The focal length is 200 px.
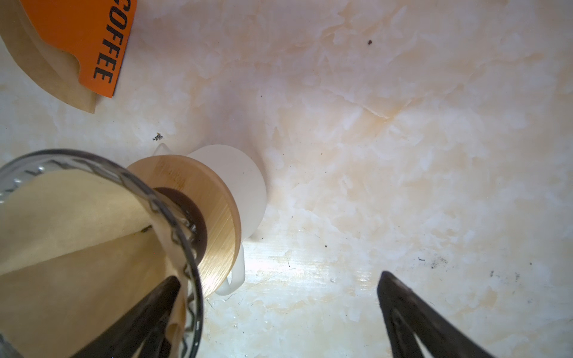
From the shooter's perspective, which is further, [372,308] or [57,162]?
[372,308]

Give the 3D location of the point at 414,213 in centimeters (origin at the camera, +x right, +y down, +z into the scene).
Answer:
(14.0, 4.2, 20.7)

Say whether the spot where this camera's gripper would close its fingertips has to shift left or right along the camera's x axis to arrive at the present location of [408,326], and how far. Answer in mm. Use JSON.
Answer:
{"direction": "right", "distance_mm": 49}

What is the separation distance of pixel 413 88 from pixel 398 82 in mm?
15

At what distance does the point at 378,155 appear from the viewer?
8.10 inches

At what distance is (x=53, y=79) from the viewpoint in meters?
0.18

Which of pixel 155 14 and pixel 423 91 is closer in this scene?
pixel 423 91

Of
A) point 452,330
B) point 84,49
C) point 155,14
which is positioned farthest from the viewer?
point 155,14

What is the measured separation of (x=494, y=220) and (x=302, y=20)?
0.872 feet

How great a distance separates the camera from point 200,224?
0.13 m

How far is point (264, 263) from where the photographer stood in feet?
0.78

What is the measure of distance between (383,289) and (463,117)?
19.1cm

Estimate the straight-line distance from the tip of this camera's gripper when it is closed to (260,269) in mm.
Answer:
157

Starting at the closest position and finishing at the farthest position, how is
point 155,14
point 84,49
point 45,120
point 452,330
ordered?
1. point 452,330
2. point 84,49
3. point 155,14
4. point 45,120

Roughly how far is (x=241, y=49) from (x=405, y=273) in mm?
284

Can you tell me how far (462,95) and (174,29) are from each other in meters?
0.30

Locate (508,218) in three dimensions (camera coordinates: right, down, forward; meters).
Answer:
(0.224, 0.044, 0.195)

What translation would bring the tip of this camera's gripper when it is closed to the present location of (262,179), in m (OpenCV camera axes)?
(-0.018, -0.040, 0.131)

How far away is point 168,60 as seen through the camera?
22.6cm

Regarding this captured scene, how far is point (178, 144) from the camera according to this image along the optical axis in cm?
23.5

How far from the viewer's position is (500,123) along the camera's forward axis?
7.40 inches

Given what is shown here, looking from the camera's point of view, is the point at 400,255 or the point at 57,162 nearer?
the point at 57,162

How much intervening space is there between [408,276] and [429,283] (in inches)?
0.88

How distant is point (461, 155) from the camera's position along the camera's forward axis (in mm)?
195

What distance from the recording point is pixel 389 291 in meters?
0.09

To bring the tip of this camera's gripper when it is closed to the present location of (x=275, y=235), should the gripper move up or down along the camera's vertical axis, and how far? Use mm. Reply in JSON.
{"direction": "down", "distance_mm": 21}

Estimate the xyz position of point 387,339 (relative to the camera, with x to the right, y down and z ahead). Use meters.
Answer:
(0.122, 0.179, 0.225)
